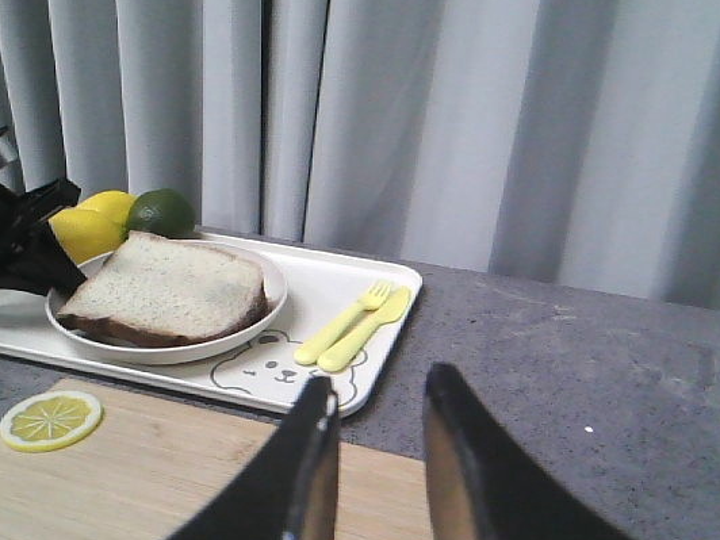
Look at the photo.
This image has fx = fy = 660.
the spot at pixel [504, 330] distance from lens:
60.8 centimeters
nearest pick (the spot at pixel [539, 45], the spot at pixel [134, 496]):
the spot at pixel [134, 496]
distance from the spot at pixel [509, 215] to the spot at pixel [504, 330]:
16.0 centimeters
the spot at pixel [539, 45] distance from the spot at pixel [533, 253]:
23.0 centimeters
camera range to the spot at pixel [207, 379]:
51.1 centimeters
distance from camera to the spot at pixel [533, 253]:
75.0 centimeters
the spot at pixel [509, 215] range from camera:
71.6 centimeters
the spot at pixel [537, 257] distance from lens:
75.4 centimeters
